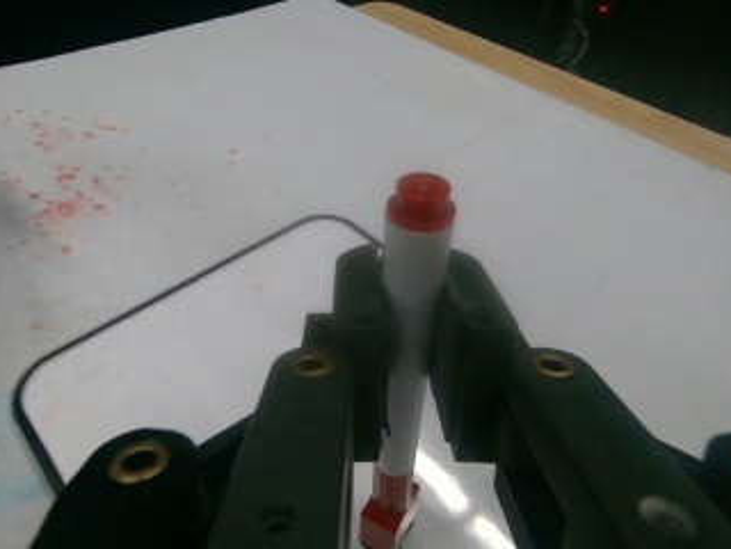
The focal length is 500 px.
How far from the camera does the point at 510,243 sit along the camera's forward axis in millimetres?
255

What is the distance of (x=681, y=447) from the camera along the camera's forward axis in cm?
18.1

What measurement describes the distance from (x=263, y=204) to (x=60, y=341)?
115 millimetres

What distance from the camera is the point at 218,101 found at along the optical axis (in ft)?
1.11

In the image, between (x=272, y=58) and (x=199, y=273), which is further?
(x=272, y=58)

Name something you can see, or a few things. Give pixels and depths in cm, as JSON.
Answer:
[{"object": "board", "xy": [188, 353], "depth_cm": 19.1}, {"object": "red marker", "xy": [410, 309], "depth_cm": 9.1}]

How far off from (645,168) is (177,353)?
297mm

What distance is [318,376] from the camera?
0.232 feet

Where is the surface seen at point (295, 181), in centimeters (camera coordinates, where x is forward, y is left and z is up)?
(27.9, 3.9, 5.2)

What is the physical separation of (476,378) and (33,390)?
0.17 meters

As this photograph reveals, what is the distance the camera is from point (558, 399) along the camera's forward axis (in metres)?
0.07

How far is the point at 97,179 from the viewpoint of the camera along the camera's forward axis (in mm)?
269

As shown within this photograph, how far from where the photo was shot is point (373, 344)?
79 millimetres

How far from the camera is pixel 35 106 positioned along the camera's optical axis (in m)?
0.32

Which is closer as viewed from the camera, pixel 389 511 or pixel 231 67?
pixel 389 511

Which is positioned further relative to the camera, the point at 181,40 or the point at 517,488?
the point at 181,40

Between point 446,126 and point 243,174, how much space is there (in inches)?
5.59

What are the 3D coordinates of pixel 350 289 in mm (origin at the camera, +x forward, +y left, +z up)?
(89, 3, -3)
